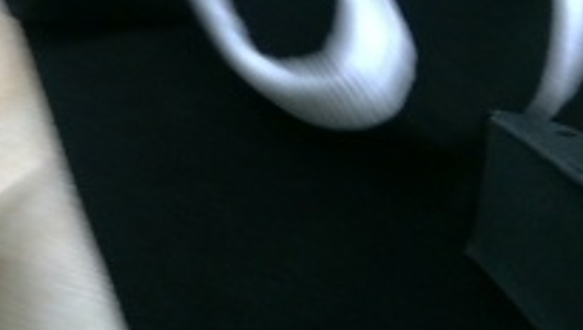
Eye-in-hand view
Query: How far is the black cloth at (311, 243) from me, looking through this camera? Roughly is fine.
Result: 4 inches.
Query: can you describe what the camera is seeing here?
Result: it's a blurry close-up of something black that looks like fabric, with curved white shapes along the top. a pale, light wood-coloured surface shows on the left, and a dark grey angular piece, maybe part of the gripper, pokes in at the right.
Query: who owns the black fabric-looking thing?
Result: can't tell from a photo
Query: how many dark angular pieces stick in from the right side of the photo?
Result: just one
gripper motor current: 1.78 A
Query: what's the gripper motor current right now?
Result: 1.78 A
